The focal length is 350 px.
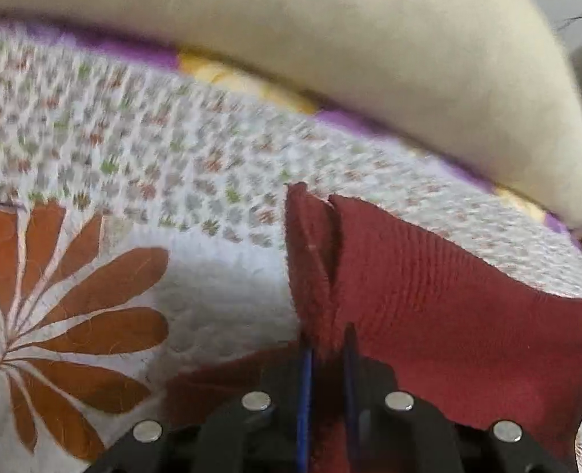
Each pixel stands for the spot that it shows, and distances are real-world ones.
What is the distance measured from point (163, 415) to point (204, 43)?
0.940 ft

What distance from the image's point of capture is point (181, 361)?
0.622 feet

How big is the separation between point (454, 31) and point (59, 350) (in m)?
0.412

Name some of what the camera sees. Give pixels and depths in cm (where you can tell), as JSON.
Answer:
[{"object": "large cream pillow", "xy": [268, 17], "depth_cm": 25.4}, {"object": "dark red knitted garment", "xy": [445, 309]}]

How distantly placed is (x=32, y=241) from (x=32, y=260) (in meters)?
0.012

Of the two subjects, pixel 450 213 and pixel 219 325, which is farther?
pixel 450 213

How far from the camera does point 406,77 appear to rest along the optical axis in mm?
318

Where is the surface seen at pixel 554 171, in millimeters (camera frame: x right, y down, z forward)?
(463, -122, 488)

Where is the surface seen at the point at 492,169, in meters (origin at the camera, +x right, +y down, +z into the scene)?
(0.313, -0.108, 0.479)

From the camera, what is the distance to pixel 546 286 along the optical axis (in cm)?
46.7

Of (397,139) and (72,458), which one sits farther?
(397,139)

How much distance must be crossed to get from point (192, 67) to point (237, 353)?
0.823ft

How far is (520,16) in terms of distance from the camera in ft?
0.975

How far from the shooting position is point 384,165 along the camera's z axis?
38.7cm

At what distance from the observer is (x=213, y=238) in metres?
0.240

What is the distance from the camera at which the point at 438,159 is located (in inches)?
18.11

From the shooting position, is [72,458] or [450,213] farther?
[450,213]

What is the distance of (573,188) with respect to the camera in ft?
1.790
